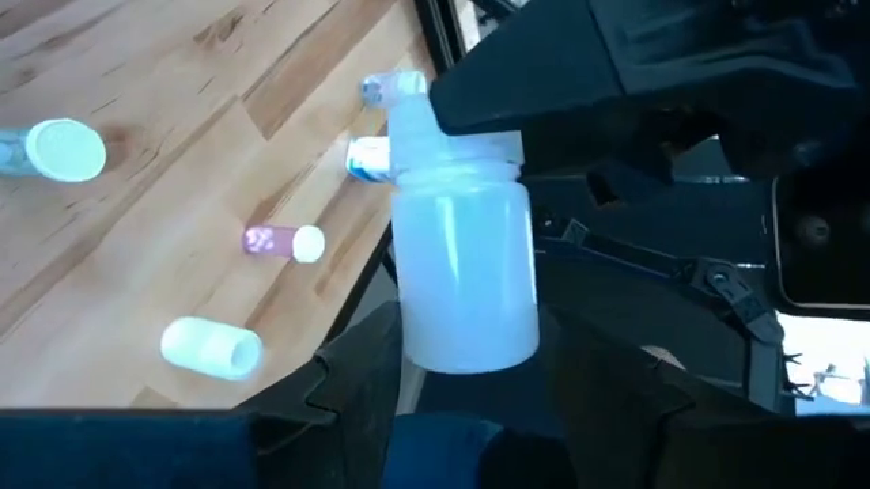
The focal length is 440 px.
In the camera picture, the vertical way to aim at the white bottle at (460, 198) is up.
